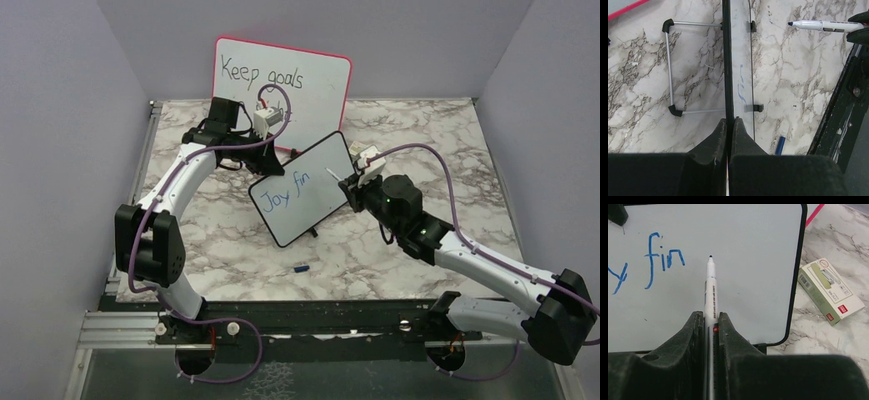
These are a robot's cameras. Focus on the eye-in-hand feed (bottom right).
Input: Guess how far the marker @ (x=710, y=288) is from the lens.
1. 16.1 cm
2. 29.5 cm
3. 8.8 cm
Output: 1.
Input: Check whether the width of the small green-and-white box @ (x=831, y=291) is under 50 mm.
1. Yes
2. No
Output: 2.
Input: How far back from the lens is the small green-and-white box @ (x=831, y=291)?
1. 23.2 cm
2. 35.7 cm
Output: 2.
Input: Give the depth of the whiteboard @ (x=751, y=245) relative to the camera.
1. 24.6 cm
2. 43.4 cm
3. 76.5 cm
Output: 1.
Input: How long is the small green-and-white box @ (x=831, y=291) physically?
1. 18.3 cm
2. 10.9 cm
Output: 2.
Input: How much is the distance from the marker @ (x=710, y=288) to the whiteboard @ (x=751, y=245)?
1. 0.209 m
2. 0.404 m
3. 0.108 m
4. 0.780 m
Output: 3.
